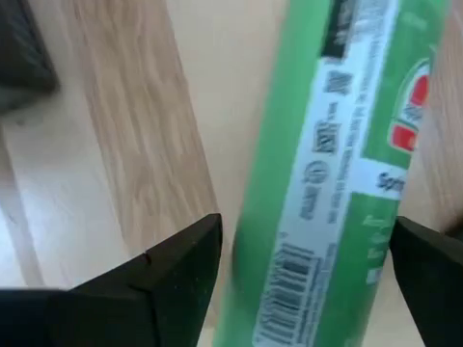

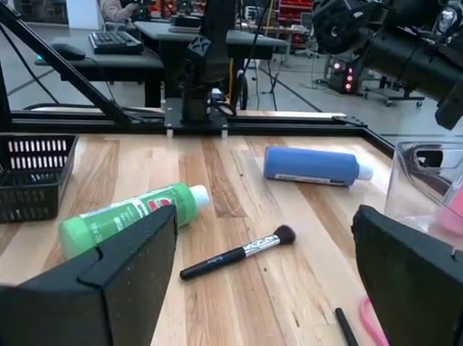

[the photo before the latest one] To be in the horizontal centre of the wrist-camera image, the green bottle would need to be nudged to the left.
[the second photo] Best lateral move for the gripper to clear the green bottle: right.
